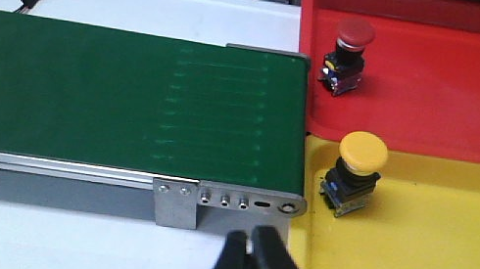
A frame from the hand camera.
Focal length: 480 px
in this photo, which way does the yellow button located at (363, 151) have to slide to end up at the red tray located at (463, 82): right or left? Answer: right
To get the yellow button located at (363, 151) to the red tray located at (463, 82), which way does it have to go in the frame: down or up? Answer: up
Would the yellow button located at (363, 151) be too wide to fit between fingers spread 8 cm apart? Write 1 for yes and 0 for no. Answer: 0
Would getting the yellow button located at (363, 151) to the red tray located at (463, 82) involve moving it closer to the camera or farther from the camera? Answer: farther
